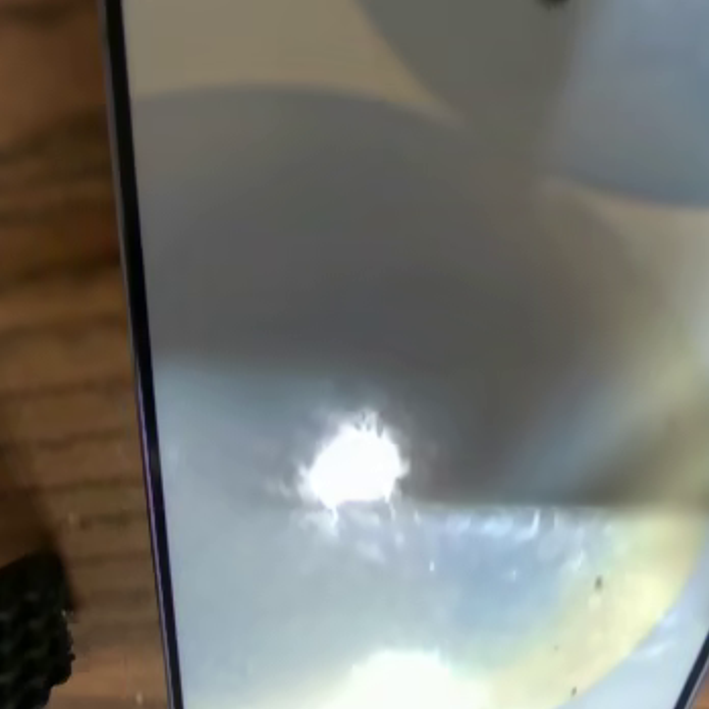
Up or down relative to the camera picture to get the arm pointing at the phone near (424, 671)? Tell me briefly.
The gripper should go down.
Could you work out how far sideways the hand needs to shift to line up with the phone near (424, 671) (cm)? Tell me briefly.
It's 0.7 cm to the right.
